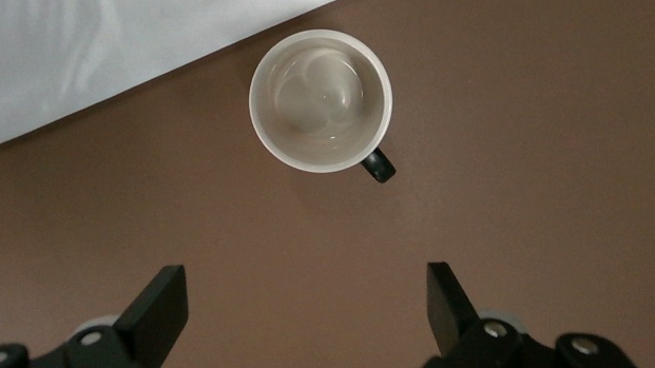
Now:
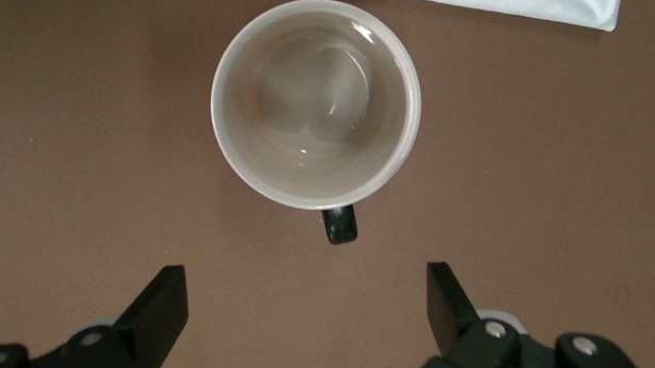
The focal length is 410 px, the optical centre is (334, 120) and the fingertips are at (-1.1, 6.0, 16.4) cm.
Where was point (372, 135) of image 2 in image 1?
[372, 102]
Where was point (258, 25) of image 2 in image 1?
[260, 74]
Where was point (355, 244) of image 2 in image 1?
[406, 179]
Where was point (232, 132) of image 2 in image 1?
[281, 147]
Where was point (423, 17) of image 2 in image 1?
[364, 2]
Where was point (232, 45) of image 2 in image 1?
[252, 94]
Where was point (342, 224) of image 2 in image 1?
[381, 167]
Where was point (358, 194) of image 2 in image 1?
[376, 140]
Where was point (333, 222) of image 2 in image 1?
[375, 168]
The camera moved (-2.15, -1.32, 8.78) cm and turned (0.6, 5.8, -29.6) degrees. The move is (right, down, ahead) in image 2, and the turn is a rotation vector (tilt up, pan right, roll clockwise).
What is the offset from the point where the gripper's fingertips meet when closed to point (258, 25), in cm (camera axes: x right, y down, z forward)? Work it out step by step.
In image 1: (260, 74)
Lens distortion: small
Corrected for the turn = (260, 74) rotated by (-0.6, -5.8, 29.6) degrees = (250, 36)
Disparity in y = 36 − 25 = 11 px
Pixels from centre = 36 − 120 = -84 px
Depth = (focal length × move down − pixels from centre × move ahead) ÷ disparity = (410 × (-1.32) − (-84) × 8.78) ÷ 11 = (-541.2 − (-737.52)) ÷ 11 = 196.32 ÷ 11 = 17.8 cm
Right of the camera = (x − centre x) × depth ÷ focal length = (258 − 334) × 17.8 ÷ 410 = -3.3 cm
Down from the camera = (y − centre y) × depth ÷ focal length = (25 − 120) × 17.8 ÷ 410 = -4.1 cm
Offset = (right, down, depth) − fingertips = (-3.3, -4.1, 17.8) − (-1.1, 6.0, 16.4) = (-2.2, -10.1, 1.4) cm
Between the fingers? no
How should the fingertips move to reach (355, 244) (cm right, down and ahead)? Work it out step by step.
In image 1: (406, 179)
Lens distortion: small
Corrected for the turn = (406, 179) rotated by (-0.6, -5.8, 29.6) degrees = (327, 200)
Disparity in y = 200 − 244 = -44 px
Pixels from centre = 200 − 120 = 80 px
Depth = (focal length × move down − pixels from centre × move ahead) ÷ disparity = (410 × (-1.32) − 80 × 8.78) ÷ (-44) = (-541.2 − 702.4) ÷ (-44) = -1243.6 ÷ (-44) = 28.3 cm
Right of the camera = (x − centre x) × depth ÷ focal length = (355 − 334) × 28.3 ÷ 410 = 1.4 cm
Down from the camera = (y − centre y) × depth ÷ focal length = (244 − 120) × 28.3 ÷ 410 = 8.6 cm
Offset = (right, down, depth) − fingertips = (1.4, 8.6, 28.3) − (-1.1, 6.0, 16.4) = (2.5, 2.6, 11.9) cm
Between the fingers? no
